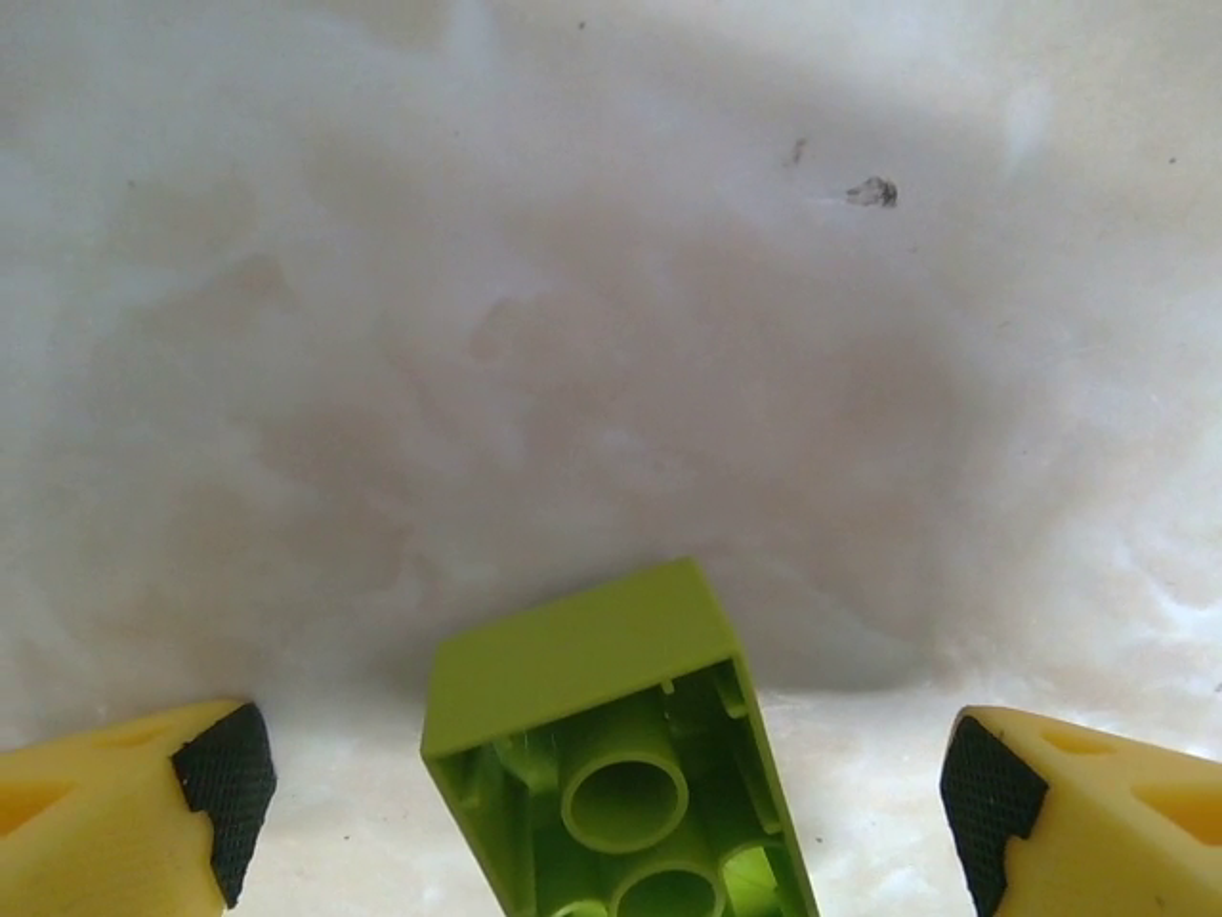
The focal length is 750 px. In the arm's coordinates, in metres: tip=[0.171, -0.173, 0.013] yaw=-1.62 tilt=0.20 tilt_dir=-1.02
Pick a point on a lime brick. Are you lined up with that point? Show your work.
Lime brick: pixel (573, 660)
Where the gripper would land: (604, 739)
Offset right in the image ~ -0.006 m
Offset up in the image ~ 0.020 m
Image right, in the arm's axes = (cos(yaw), sin(yaw)) = (cos(-1.62), sin(-1.62)) = (-0.049, -0.999)
Image up, in the arm's axes = (-sin(yaw), cos(yaw)) = (0.999, -0.049)
Move = offset right * image right + offset up * image up = -0.006 * (-0.049, -0.999) + 0.020 * (0.999, -0.049) = (0.020, 0.005) m
Target = tip + move = (0.171, -0.173) + (0.020, 0.005) = (0.191, -0.168) m
Length of the move = sqrt(0.020**2 + 0.005**2) = 0.021 m
Lined up (within 0.02 m)? 0.021 >= 0.02, so no
